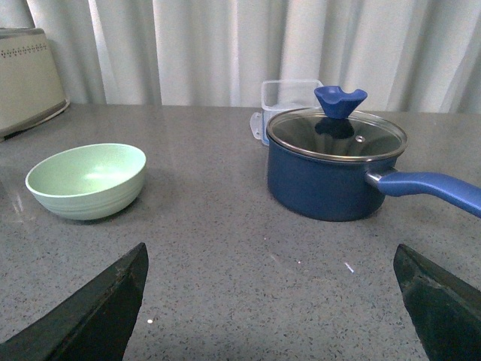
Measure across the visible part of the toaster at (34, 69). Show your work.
Actual size ≈ 21.1 cm
Opposite edges: (34, 28), (34, 125)
Size in the image = 125 - 28 = 97 px
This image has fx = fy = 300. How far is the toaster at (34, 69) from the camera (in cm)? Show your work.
Distance from the camera = focal length × actual size / size in the image = 300 × 21.1 / 97 = 65.3 cm
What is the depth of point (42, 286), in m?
0.280
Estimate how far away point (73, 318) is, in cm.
6.6
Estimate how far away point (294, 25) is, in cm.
65.4
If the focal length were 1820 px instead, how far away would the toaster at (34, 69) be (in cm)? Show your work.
Distance from the camera = focal length × actual size / size in the image = 1820 × 21.1 / 97 = 395.9 cm
